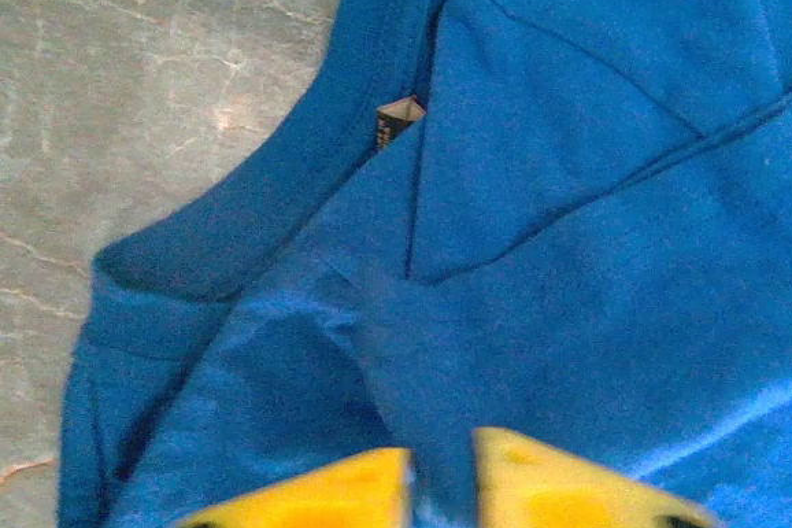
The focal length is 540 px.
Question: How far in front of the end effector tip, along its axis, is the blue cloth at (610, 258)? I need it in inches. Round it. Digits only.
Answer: 2

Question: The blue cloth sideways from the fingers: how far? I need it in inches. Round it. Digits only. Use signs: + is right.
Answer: +2

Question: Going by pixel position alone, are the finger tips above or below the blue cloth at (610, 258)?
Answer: below

